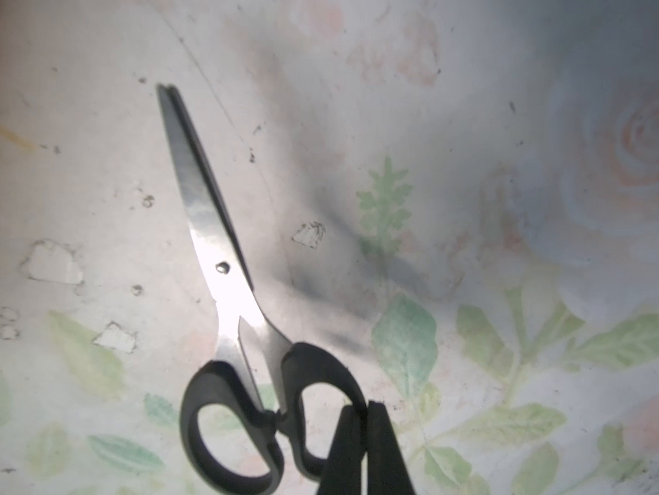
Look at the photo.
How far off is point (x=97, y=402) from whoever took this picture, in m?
roughly 0.136 m
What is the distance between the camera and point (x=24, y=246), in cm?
roughly 11.5 cm
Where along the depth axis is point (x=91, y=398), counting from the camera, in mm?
roughly 135 mm
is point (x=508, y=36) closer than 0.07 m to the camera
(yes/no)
no
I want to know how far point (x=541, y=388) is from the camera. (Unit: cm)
roughly 13.2 cm
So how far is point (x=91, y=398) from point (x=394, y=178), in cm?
roughly 16.3 cm
